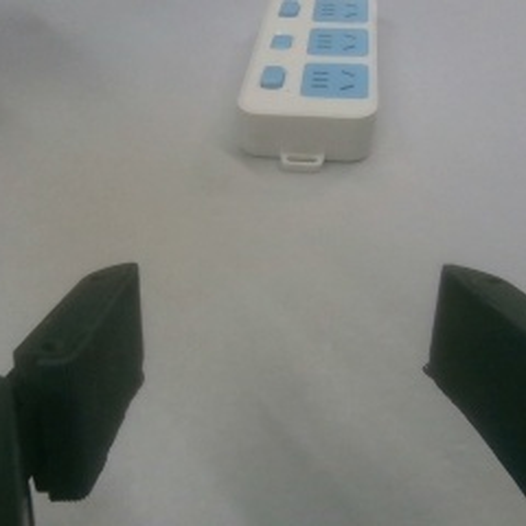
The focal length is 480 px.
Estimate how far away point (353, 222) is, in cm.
22.8
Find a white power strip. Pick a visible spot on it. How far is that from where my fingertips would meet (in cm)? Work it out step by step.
Where the fingertips would meet: pixel (282, 290), depth ~ 11.2 cm
White power strip: pixel (307, 95), depth ~ 24.3 cm
Forward = object depth - fingertip depth = 24.3 - 11.2 = 13.1 cm
Right of the fingertips ~ 2.3 cm
Down from the fingertips ~ -9.2 cm
Straight-line distance = sqrt(forward**2 + right**2 + down**2) = sqrt(13.1**2 + 2.3**2 + (-9.2)**2) = 16.2 cm
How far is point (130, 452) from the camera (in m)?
0.17
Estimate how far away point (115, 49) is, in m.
0.35
